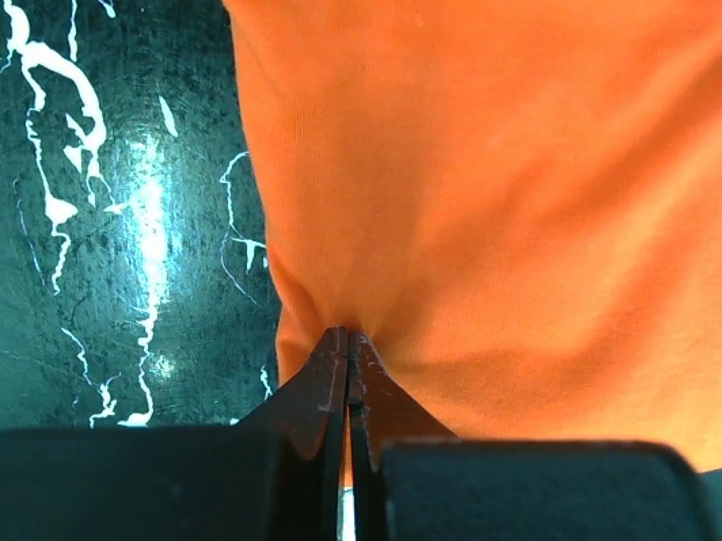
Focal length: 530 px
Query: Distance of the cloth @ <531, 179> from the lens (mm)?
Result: Approx. 136mm.
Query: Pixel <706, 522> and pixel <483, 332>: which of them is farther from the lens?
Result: Pixel <483, 332>.
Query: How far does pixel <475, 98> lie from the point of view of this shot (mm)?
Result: Approx. 130mm.
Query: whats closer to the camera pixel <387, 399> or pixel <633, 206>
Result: Pixel <387, 399>.
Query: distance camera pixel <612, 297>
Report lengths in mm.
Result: Approx. 144mm.
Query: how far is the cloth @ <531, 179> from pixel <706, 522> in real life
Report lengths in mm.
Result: Approx. 114mm.
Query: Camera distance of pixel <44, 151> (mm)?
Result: Approx. 136mm.
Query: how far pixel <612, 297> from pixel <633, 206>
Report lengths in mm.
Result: Approx. 25mm.
